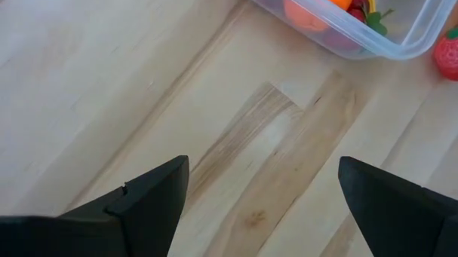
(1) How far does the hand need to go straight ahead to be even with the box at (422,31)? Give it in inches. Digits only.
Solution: 3.1
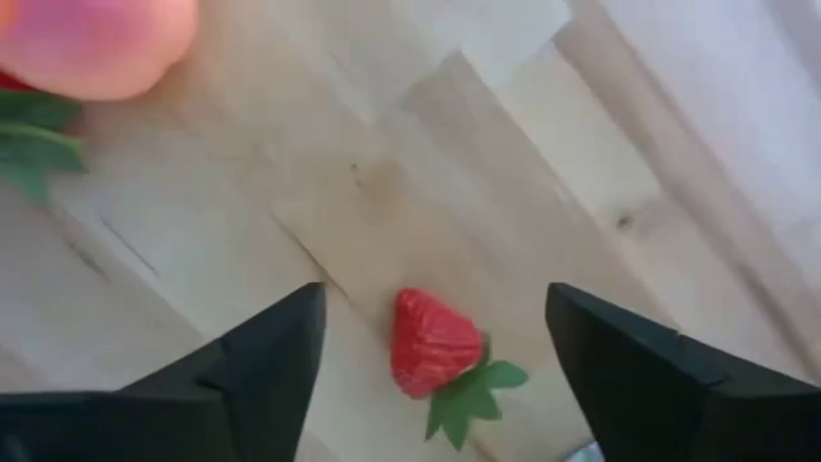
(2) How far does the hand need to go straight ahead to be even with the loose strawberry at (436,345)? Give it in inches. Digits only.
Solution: 0.5
